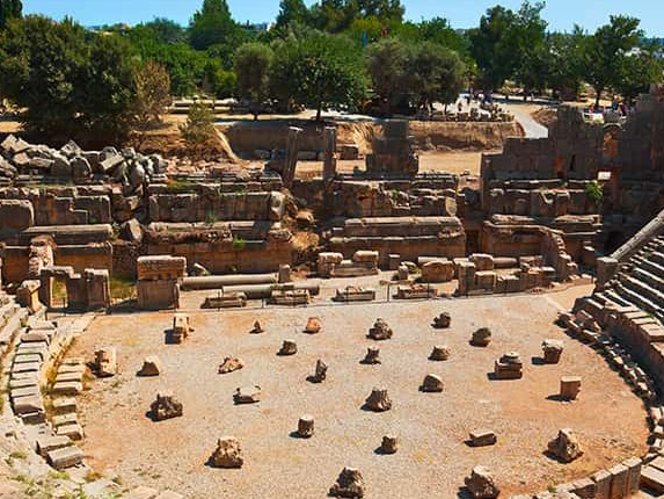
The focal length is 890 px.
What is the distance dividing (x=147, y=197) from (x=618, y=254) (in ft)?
42.1

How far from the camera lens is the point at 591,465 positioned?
569 inches

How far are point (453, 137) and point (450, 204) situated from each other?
18469 millimetres

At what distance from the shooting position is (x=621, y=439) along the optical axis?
15.4 m

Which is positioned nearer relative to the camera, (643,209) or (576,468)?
(576,468)

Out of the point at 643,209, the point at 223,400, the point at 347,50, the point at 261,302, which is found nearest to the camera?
the point at 223,400

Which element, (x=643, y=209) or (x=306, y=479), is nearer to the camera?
(x=306, y=479)

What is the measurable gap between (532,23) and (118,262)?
60.8 metres

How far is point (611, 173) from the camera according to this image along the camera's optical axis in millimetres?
28270

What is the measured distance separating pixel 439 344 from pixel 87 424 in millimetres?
7755

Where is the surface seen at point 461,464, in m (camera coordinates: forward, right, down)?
(14.35, 2.09, 3.45)

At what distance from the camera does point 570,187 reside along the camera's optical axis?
27.5 m

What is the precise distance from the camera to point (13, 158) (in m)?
26.2

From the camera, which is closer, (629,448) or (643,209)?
(629,448)

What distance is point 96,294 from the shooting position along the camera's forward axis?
21.5 metres

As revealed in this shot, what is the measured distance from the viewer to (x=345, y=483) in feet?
43.6

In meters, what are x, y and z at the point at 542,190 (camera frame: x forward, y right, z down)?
(27.15, 6.41, -1.78)

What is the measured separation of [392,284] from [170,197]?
22.0 ft

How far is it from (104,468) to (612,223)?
18.4 meters

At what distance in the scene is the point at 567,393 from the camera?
667 inches

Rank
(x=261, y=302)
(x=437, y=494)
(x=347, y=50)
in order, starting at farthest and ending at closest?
(x=347, y=50)
(x=261, y=302)
(x=437, y=494)

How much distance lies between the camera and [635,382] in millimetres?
17648

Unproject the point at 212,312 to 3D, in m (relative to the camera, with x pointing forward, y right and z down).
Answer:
(21.50, -2.87, 1.52)
